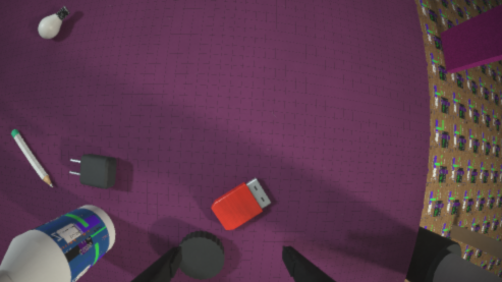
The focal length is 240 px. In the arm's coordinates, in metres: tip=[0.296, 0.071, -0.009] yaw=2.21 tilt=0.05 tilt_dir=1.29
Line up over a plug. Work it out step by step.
Plug: at (240, 204)
Where the gripper would land: (229, 216)
Gap right in the picture ≈ 0.011 m
Gap up in the picture ≈ 0.012 m
Picture right, in the arm's axes = (cos(yaw), sin(yaw)) = (cos(2.21), sin(2.21)) = (-0.597, 0.803)
Picture up, in the arm's axes = (-sin(yaw), cos(yaw)) = (-0.803, -0.597)
Move = gap right * picture right + gap up * picture up = 0.011 * (-0.597, 0.803) + 0.012 * (-0.803, -0.597) = (-0.016, 0.002) m
Goal = tip + move = (0.296, 0.071) + (-0.016, 0.002) = (0.280, 0.073) m
Length of the move = sqrt((-0.016)^2 + 0.002^2) = 0.016 m
Lined up before the move (within 0.02 m)? 0.016 < 0.02, so yes
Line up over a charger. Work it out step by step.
Charger: at (97, 170)
Where the gripper would land: (229, 216)
Gap right in the picture ≈ -0.124 m
Gap up in the picture ≈ 0.044 m
Picture right, in the arm's axes = (cos(yaw), sin(yaw)) = (cos(2.21), sin(2.21)) = (-0.597, 0.803)
Picture up, in the arm's axes = (-sin(yaw), cos(yaw)) = (-0.803, -0.597)
Move = gap right * picture right + gap up * picture up = -0.124 * (-0.597, 0.803) + 0.044 * (-0.803, -0.597) = (0.039, -0.126) m
Goal = tip + move = (0.296, 0.071) + (0.039, -0.126) = (0.335, -0.055) m
Length of the move = sqrt(0.039^2 + (-0.126)^2) = 0.132 m
Lined up before the move (within 0.02 m)? 0.132 >= 0.02, so no
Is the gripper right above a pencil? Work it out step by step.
Pencil: at (31, 157)
Where the gripper would land: (229, 216)
Gap right in the picture ≈ -0.231 m
Gap up in the picture ≈ 0.057 m
Picture right, in the arm's axes = (cos(yaw), sin(yaw)) = (cos(2.21), sin(2.21)) = (-0.597, 0.803)
Picture up, in the arm's axes = (-sin(yaw), cos(yaw)) = (-0.803, -0.597)
Move = gap right * picture right + gap up * picture up = -0.231 * (-0.597, 0.803) + 0.057 * (-0.803, -0.597) = (0.092, -0.220) m
Goal = tip + move = (0.296, 0.071) + (0.092, -0.220) = (0.388, -0.149) m
Length of the move = sqrt(0.092^2 + (-0.220)^2) = 0.238 m
Lined up (within 0.02 m)? 0.238 >= 0.02, so no
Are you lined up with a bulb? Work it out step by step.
Bulb: at (52, 23)
Where the gripper would land: (229, 216)
Gap right in the picture ≈ -0.203 m
Gap up in the picture ≈ 0.210 m
Picture right, in the arm's axes = (cos(yaw), sin(yaw)) = (cos(2.21), sin(2.21)) = (-0.597, 0.803)
Picture up, in the arm's axes = (-sin(yaw), cos(yaw)) = (-0.803, -0.597)
Move = gap right * picture right + gap up * picture up = -0.203 * (-0.597, 0.803) + 0.210 * (-0.803, -0.597) = (-0.047, -0.288) m
Goal = tip + move = (0.296, 0.071) + (-0.047, -0.288) = (0.249, -0.217) m
Length of the move = sqrt((-0.047)^2 + (-0.288)^2) = 0.292 m
Lined up (within 0.02 m)? 0.292 >= 0.02, so no
